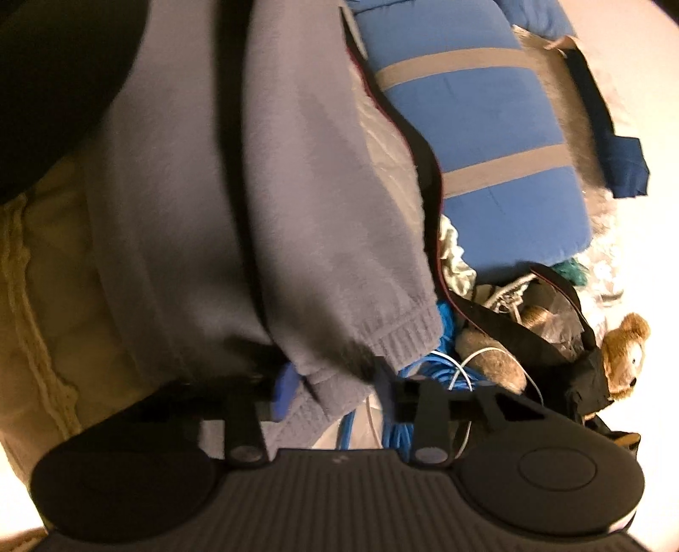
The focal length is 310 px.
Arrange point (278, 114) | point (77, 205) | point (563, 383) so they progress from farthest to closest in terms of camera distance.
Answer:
point (563, 383)
point (278, 114)
point (77, 205)

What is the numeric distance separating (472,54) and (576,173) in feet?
0.977

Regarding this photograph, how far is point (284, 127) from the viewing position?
0.392ft

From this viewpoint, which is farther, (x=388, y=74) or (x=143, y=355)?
(x=388, y=74)

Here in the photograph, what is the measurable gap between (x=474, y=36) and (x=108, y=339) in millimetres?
670

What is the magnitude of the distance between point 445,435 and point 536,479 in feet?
0.080

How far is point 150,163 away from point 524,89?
61.0 centimetres

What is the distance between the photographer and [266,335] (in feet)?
0.443

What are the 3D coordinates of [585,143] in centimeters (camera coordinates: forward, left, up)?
(47.8, -54.9, 31.5)

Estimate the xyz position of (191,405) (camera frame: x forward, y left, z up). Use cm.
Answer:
(7.4, 3.9, -3.2)

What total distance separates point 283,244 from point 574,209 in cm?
58.1

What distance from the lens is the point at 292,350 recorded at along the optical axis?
0.132 meters

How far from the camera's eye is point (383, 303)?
0.155m

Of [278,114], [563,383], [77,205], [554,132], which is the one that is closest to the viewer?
[77,205]

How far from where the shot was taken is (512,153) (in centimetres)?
44.3

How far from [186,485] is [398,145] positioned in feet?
1.472

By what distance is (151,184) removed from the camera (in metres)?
0.096

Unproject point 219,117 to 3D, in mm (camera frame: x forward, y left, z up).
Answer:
(120, 53, 76)

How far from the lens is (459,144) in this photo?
1.500 feet

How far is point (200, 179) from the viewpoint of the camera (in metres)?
0.112

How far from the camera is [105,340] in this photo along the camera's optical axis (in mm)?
95

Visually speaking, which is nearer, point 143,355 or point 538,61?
point 143,355

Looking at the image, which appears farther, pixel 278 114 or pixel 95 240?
pixel 278 114
